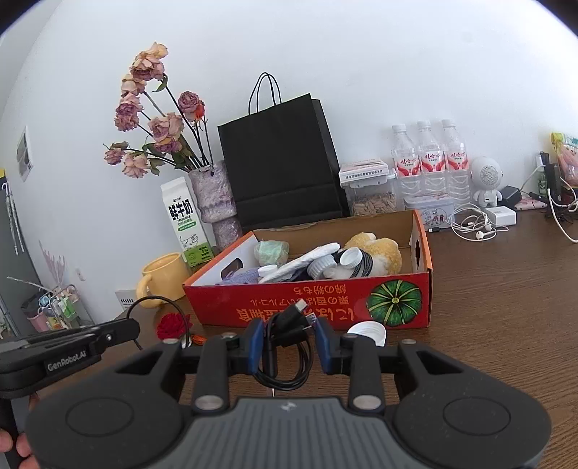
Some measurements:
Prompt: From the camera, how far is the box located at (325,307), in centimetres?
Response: ~29.4cm.

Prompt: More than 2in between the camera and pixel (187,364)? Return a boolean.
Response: True

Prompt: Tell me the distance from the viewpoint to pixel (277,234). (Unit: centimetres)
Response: ~53.9cm.

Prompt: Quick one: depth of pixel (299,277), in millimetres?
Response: ~366mm.

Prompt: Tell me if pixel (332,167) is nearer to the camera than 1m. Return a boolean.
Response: True

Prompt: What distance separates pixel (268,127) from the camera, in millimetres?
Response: ~551mm.

